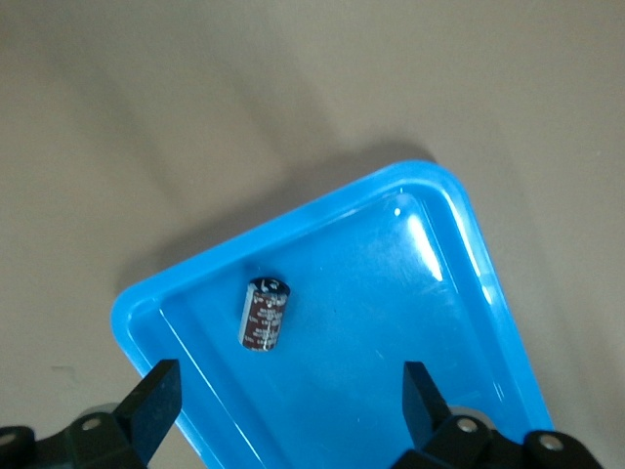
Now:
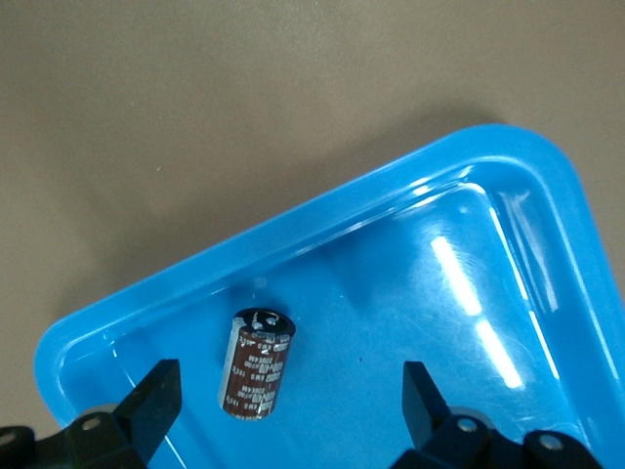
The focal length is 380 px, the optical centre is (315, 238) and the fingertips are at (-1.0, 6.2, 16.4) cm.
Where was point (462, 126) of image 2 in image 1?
[398, 159]
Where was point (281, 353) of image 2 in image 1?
[281, 306]
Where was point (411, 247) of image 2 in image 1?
[369, 235]
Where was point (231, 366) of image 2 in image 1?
[248, 316]
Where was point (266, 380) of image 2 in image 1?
[271, 324]
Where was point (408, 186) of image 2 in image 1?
[365, 197]
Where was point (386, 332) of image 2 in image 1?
[352, 292]
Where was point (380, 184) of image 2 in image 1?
[347, 194]
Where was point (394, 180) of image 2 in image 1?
[356, 192]
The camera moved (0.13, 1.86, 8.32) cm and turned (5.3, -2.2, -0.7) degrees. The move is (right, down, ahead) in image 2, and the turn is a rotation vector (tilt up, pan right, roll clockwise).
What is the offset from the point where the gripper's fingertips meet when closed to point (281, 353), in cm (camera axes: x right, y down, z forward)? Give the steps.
In image 1: (281, 306)
Lens distortion: small
Without the rotation = (281, 306) rotated by (-5.3, 2.2, 0.7) degrees = (294, 342)
Shift in x = 294 − 281 = 13 px
Pixels from centre = 294 − 315 = -21 px
Depth = (focal length × move right − pixels from centre × move ahead) ÷ shift = (380 × 0.13 − (-21) × 8.32) ÷ 13 = (49.4 − (-174.72)) ÷ 13 = 224.12 ÷ 13 = 17.2 cm
Right of the camera = (x − centre x) × depth ÷ focal length = (281 − 315) × 17.2 ÷ 380 = -1.5 cm
Down from the camera = (y − centre y) × depth ÷ focal length = (353 − 238) × 17.2 ÷ 380 = 5.2 cm
From the fingertips = (right, down, depth) − fingertips = (-1.5, 5.2, 17.2) − (-1.0, 6.2, 16.4) = (-0.5, -1.0, 0.8) cm
Between the fingers? maybe
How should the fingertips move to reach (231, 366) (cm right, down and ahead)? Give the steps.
In image 1: (248, 316)
Lens distortion: small
Without the rotation = (248, 316) rotated by (-5.3, 2.2, 0.7) degrees = (260, 352)
Shift in x = 260 − 231 = 29 px
Pixels from centre = 260 − 315 = -55 px
Depth = (focal length × move right − pixels from centre × move ahead) ÷ shift = (380 × 0.13 − (-55) × 8.32) ÷ 29 = (49.4 − (-457.6)) ÷ 29 = 507 ÷ 29 = 17.5 cm
Right of the camera = (x − centre x) × depth ÷ focal length = (231 − 315) × 17.5 ÷ 380 = -3.9 cm
Down from the camera = (y − centre y) × depth ÷ focal length = (366 − 238) × 17.5 ÷ 380 = 5.9 cm
From the fingertips = (right, down, depth) − fingertips = (-3.9, 5.9, 17.5) − (-1.0, 6.2, 16.4) = (-2.9, -0.3, 1.1) cm
Between the fingers? maybe
